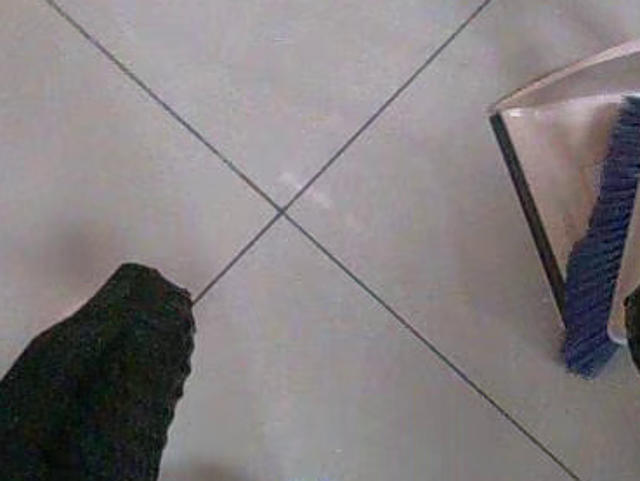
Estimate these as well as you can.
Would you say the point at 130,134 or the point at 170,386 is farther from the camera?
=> the point at 130,134
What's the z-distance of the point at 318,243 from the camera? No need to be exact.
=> 681mm
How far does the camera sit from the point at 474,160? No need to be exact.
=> 685mm
